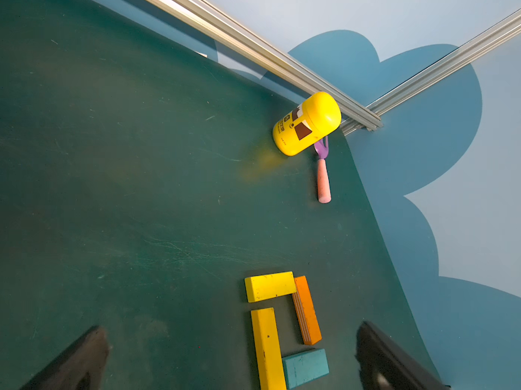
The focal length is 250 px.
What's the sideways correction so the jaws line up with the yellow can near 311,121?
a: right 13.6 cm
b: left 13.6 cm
a
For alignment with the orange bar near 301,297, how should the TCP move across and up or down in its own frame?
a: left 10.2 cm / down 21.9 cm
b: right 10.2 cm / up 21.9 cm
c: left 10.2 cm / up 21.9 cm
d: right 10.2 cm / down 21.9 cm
d
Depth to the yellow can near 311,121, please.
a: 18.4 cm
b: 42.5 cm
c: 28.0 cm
b
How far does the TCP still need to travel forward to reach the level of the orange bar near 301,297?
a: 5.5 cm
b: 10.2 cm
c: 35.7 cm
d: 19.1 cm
d
